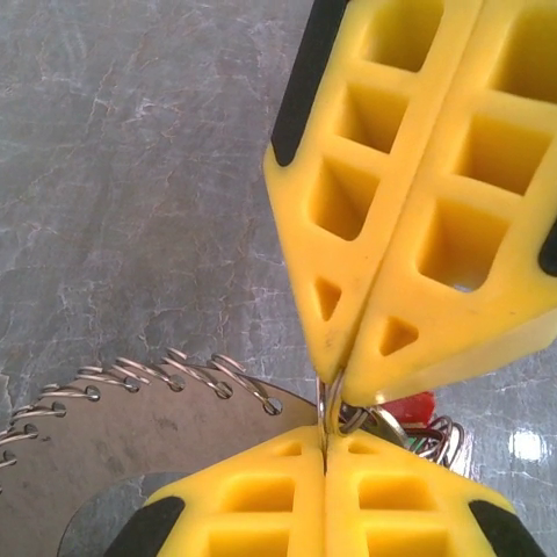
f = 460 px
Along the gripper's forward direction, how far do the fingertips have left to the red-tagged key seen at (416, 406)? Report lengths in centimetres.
1.3 cm
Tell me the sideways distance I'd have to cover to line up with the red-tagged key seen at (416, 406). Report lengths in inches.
Right by 0.8 in
